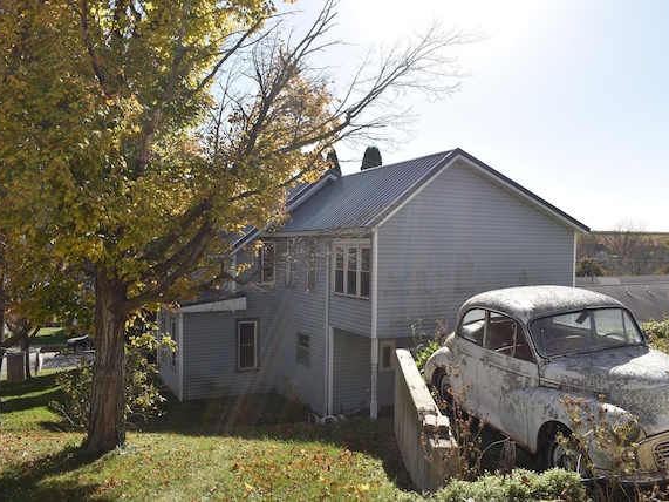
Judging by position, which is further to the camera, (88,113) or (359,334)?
(359,334)

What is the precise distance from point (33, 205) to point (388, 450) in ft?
20.1

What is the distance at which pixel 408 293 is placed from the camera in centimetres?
1592

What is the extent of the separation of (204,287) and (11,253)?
2.90 metres

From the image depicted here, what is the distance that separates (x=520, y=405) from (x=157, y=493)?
15.2 ft

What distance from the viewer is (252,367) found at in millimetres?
20174

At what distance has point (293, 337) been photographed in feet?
64.3

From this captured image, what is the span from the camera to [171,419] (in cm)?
1665

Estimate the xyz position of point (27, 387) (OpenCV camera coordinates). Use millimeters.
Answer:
(-11725, 5214, 21168)

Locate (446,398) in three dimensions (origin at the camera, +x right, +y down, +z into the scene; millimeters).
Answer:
(1842, 2411, 9238)

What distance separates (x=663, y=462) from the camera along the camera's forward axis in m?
5.57

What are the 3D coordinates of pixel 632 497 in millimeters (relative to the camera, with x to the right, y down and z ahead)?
(2894, 2400, 5522)

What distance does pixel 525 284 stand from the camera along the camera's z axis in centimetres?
1787

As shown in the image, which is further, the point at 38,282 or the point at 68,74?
the point at 38,282

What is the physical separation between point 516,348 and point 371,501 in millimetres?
2797

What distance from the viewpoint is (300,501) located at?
6.25m

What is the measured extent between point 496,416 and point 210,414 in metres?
11.9

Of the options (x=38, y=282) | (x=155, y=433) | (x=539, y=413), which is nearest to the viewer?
(x=539, y=413)

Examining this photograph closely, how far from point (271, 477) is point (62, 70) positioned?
578cm

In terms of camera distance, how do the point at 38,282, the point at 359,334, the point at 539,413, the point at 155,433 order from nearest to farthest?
1. the point at 539,413
2. the point at 38,282
3. the point at 155,433
4. the point at 359,334

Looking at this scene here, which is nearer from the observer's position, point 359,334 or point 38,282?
point 38,282

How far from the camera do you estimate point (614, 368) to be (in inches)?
250

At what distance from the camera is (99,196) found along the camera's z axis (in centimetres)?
702
